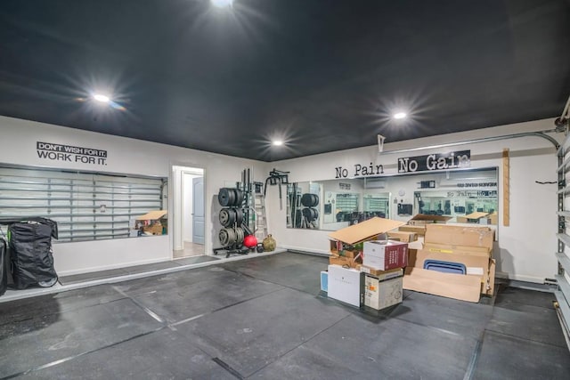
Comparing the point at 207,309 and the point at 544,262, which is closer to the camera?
the point at 207,309

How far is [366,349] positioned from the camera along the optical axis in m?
2.56

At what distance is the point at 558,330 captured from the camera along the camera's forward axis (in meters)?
2.91

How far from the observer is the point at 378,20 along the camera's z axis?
6.75 ft

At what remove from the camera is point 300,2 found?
1.86 metres

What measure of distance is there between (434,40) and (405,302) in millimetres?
3210

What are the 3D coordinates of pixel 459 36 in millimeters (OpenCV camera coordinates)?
(1428, -1257, 2250)

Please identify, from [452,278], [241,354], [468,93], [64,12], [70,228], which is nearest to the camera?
[64,12]

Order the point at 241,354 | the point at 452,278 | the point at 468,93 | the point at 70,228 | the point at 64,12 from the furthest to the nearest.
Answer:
1. the point at 70,228
2. the point at 452,278
3. the point at 468,93
4. the point at 241,354
5. the point at 64,12

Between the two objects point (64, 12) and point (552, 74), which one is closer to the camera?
point (64, 12)

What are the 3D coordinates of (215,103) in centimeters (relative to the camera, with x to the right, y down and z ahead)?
(-95, -119, 377)

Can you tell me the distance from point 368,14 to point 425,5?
14.9 inches

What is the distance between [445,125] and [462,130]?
0.61 metres

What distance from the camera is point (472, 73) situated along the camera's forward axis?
9.46 ft

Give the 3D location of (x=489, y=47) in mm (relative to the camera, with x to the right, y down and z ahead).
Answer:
(1799, -1254, 2414)

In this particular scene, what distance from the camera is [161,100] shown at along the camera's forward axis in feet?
12.0

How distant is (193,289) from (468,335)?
3.61 meters

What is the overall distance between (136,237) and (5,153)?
8.21ft

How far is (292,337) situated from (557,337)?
8.72 ft

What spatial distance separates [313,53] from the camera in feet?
8.27

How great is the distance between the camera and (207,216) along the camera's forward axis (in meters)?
7.05

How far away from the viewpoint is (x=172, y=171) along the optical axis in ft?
20.7
